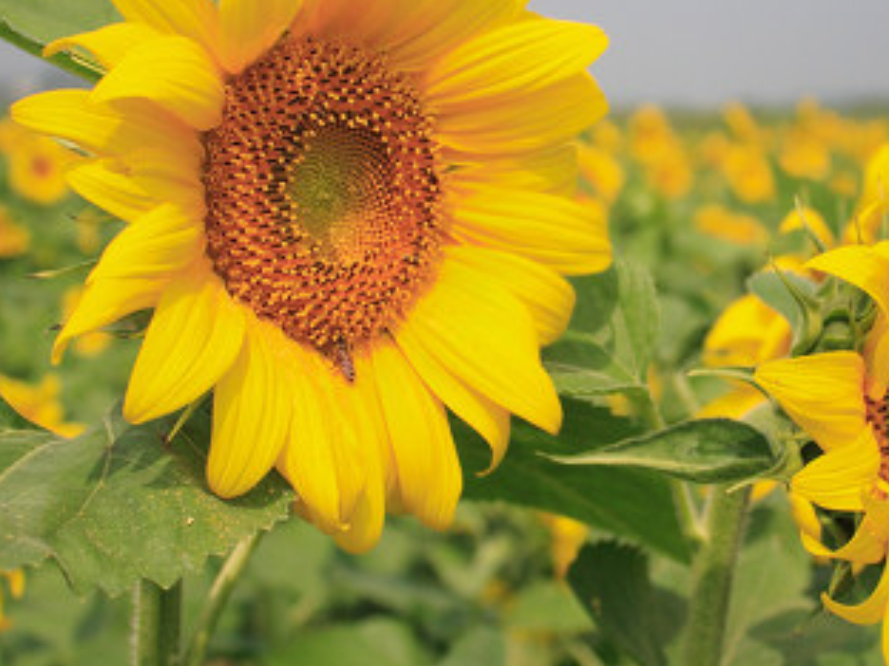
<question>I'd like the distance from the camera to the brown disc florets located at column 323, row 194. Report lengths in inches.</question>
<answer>19.4 inches</answer>
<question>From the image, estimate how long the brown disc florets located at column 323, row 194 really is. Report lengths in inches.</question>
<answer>4.0 inches</answer>
